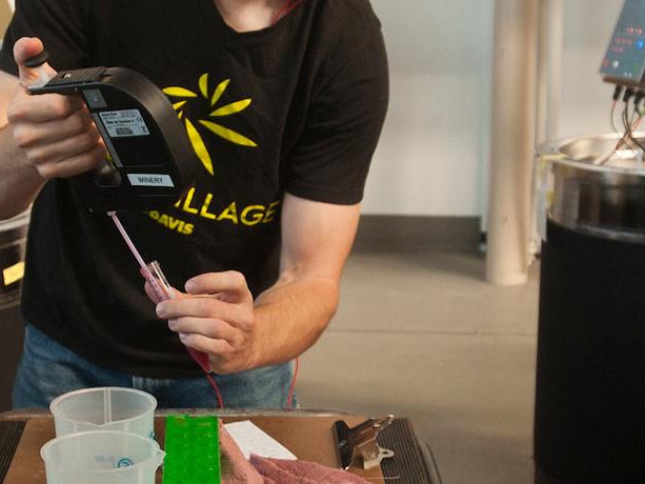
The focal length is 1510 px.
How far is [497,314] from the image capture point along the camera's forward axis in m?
4.70

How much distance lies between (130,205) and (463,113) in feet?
13.4

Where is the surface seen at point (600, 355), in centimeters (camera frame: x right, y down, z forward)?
(52, 21, 288)

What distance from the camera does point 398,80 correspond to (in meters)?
5.30

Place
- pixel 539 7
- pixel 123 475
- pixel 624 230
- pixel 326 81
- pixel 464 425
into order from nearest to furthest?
pixel 123 475 < pixel 326 81 < pixel 624 230 < pixel 464 425 < pixel 539 7

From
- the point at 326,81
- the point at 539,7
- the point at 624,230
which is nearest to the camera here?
the point at 326,81

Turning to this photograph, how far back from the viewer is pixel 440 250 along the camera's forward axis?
5.53m

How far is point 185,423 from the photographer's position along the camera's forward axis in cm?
134

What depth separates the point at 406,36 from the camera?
5262 millimetres

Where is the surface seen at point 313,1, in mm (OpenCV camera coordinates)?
(-11, -257, 1617)

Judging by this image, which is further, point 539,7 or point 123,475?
point 539,7

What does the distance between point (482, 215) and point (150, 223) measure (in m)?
3.92

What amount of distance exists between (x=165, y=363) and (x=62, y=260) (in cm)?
17

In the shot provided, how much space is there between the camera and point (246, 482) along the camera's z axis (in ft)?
4.08

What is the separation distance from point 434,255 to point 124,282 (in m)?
3.87

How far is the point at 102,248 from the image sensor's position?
5.40ft

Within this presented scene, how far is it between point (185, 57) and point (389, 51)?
3671 mm

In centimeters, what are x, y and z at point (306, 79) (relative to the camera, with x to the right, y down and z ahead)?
(-2, -17, 163)

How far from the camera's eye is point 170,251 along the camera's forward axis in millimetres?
1640

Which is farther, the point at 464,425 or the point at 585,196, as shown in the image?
the point at 464,425

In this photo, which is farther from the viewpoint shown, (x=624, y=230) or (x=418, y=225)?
(x=418, y=225)

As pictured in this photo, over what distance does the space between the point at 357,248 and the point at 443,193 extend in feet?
1.21

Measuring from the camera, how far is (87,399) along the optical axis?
138cm
